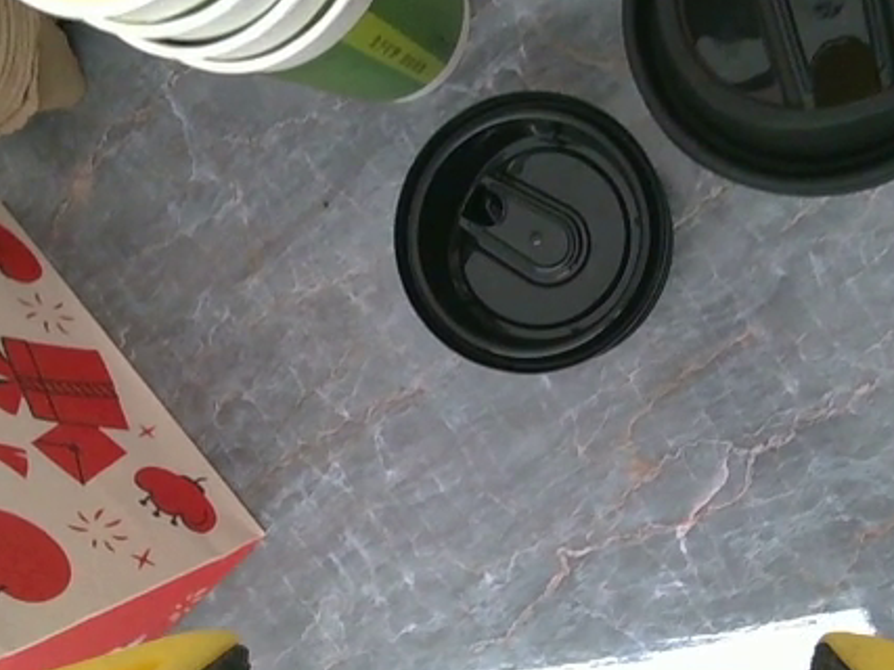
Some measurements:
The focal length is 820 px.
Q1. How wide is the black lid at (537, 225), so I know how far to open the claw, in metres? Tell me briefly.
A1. Measured across, the black lid at (537, 225) comes to 0.090 m.

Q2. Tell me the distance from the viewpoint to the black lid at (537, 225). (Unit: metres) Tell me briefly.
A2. The black lid at (537, 225) has a depth from the camera of 0.277 m.

